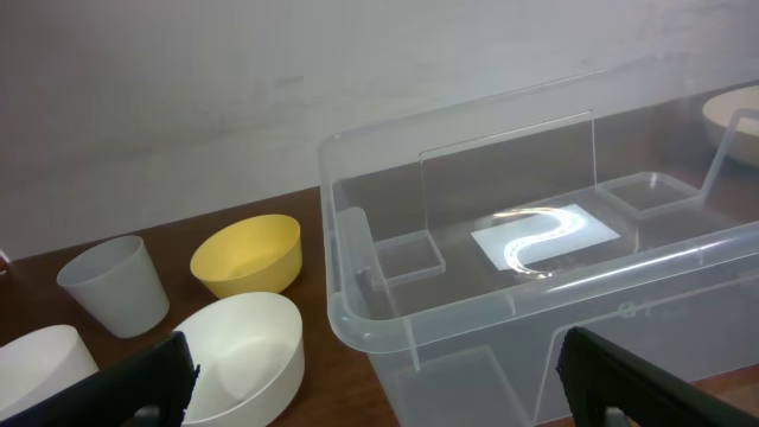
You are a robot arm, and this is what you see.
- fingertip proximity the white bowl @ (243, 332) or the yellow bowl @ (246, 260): The white bowl
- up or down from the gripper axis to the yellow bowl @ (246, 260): Down
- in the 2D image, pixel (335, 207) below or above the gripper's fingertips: Above
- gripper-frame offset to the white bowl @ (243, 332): Left by 12.1 cm; down by 17.1 cm; forward by 18.7 cm
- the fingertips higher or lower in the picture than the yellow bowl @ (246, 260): Lower
